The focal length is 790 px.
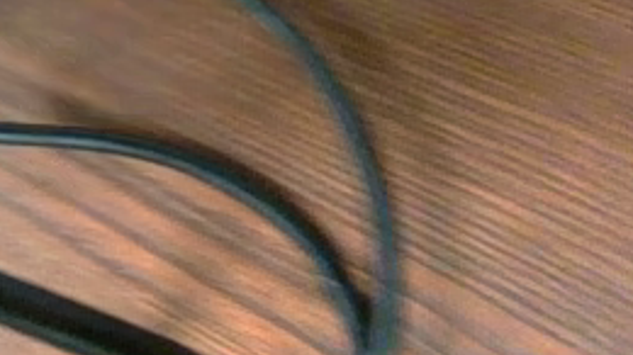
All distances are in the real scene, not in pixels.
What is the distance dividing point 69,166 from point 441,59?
92 millimetres

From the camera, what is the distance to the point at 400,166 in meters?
0.184

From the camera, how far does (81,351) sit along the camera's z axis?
7.37 inches

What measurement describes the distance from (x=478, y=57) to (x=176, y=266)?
3.27 inches

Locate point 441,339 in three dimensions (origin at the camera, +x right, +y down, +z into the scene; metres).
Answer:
(0.026, 0.035, 0.181)

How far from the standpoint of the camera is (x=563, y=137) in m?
0.181

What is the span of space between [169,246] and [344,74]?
0.058 m

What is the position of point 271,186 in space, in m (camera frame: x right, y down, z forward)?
(-0.011, 0.002, 0.187)

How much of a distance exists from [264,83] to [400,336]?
6.5 cm

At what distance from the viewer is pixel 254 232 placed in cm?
18.7

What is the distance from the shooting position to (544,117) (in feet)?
0.595

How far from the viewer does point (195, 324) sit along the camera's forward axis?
0.187m

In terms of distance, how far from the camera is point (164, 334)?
188mm

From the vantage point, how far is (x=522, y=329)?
180mm

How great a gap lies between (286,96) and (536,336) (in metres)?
0.075

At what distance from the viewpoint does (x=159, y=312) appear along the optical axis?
7.40 inches

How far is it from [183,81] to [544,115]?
0.263 feet

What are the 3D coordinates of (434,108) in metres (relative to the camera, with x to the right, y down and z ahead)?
(0.025, -0.015, 0.184)
